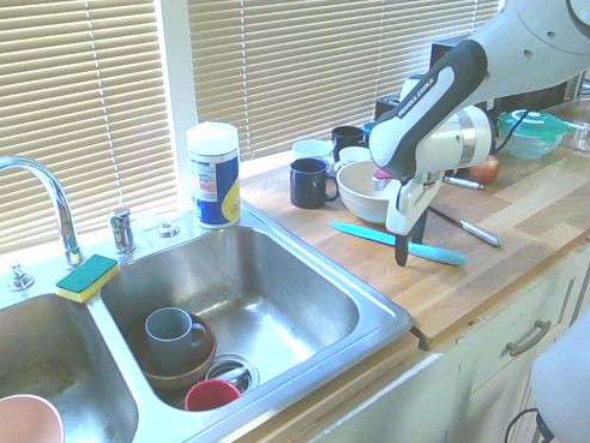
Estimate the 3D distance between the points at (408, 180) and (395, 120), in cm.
17.0
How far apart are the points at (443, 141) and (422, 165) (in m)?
0.04
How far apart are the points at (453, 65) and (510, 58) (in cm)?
5.9
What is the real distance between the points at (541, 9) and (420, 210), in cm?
45.0
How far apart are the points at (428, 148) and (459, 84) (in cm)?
14.3
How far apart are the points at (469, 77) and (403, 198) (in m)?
0.29
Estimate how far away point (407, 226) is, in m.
0.80
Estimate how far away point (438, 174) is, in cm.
80.5
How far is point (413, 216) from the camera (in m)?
0.81
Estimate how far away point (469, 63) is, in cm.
53.5
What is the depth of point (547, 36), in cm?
47.1
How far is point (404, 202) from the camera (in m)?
0.78
